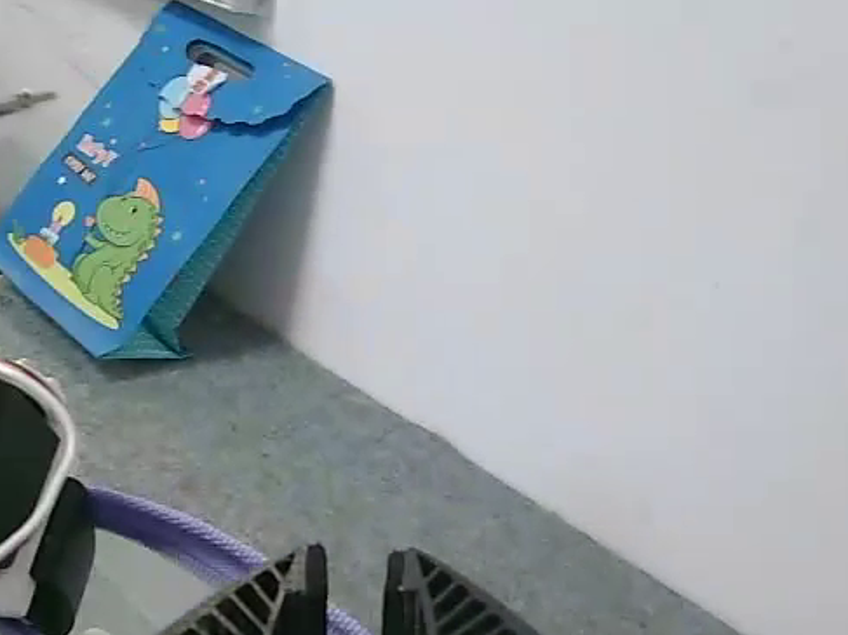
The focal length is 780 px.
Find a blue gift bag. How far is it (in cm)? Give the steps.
Pixel: (124, 221)
Edge pixels: (69, 331), (230, 29)
Apparent size = √((230 - 69)² + (331 - 29)²) = 342 px
Actual size ≈ 27.1 cm
Depth = focal length · actual size / apparent size = 780 · 27.1 / 342 = 61.8 cm
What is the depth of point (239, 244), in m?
0.690
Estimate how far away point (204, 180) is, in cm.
59.6
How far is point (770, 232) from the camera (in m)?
0.431
